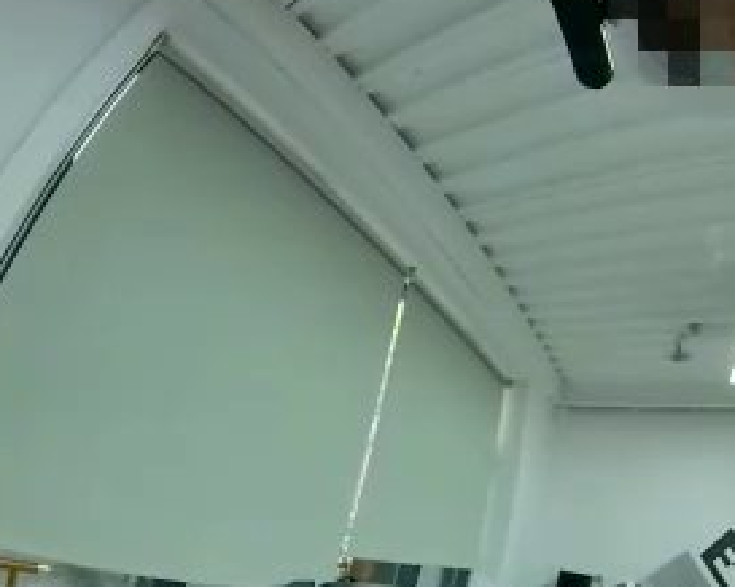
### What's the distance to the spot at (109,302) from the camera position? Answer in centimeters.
116.9 cm

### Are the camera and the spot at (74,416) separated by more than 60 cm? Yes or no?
yes

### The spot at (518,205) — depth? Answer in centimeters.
251.2 cm

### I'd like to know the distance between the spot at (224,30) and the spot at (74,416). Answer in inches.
62.8 in

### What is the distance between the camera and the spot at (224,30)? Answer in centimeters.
155.2 cm

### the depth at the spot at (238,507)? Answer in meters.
1.365 m

